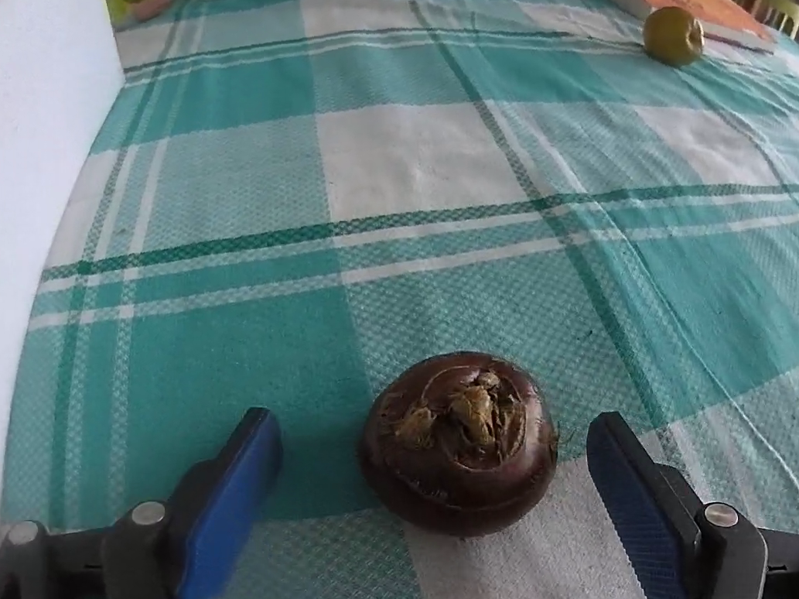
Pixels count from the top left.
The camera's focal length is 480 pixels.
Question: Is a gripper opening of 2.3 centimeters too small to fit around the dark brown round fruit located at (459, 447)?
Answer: Yes

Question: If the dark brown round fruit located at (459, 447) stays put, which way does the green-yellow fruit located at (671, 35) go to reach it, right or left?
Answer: Left

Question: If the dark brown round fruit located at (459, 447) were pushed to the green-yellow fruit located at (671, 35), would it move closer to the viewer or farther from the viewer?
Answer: Farther

